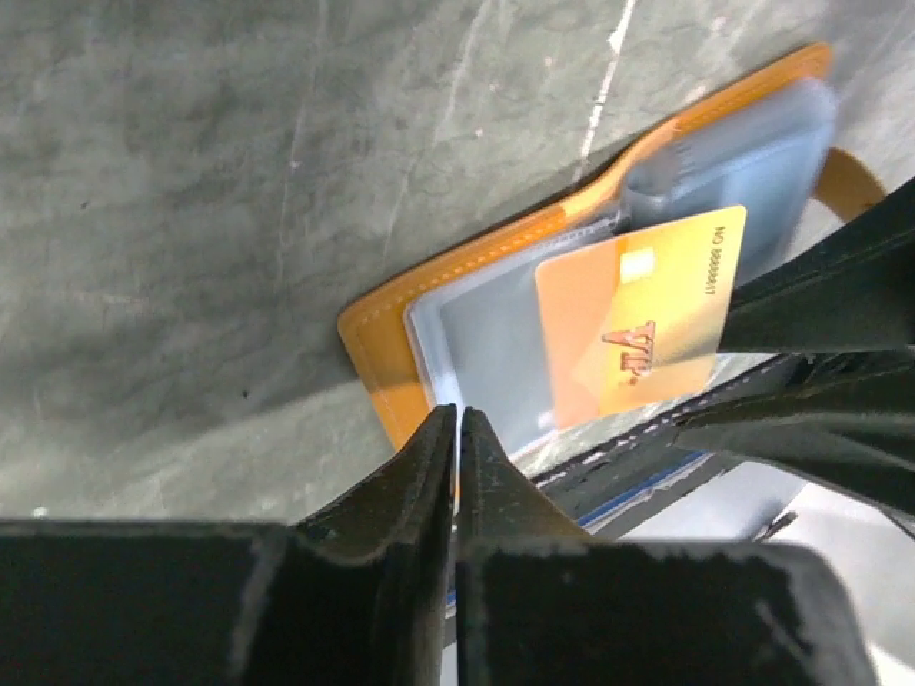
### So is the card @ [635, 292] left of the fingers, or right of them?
The answer is right.

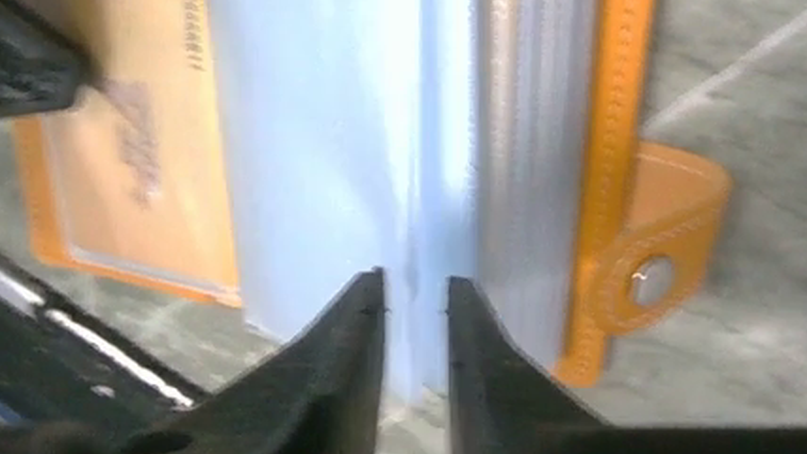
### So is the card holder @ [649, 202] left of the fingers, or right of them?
The answer is right.

